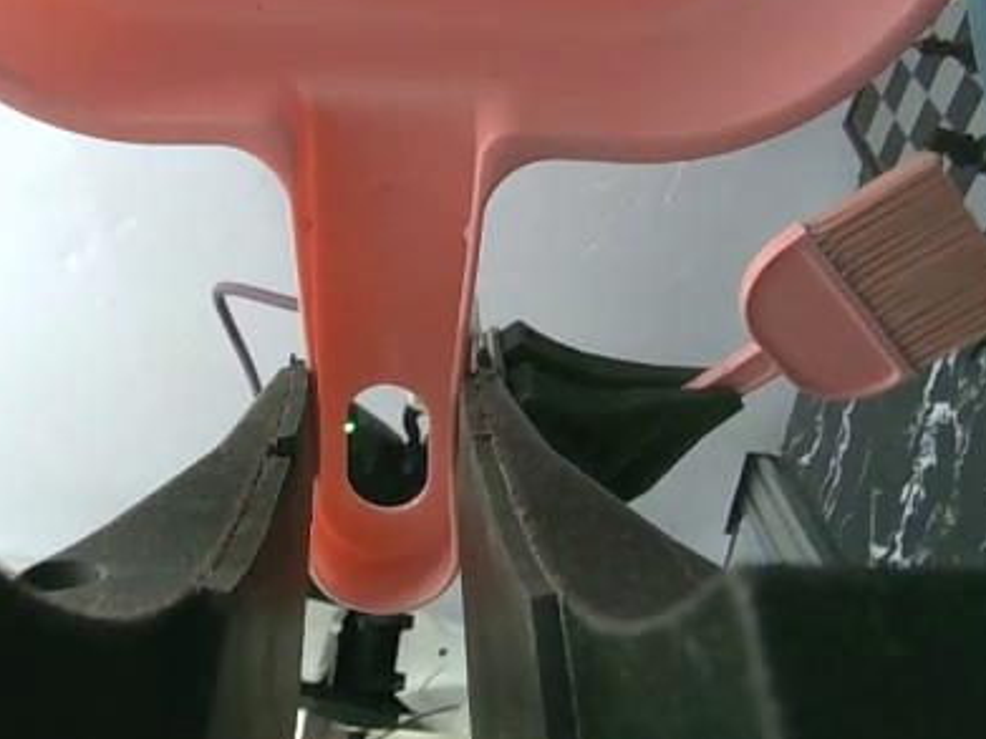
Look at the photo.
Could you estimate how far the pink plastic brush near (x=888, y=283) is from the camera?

47.4 cm

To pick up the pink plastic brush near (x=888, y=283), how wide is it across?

15.2 cm

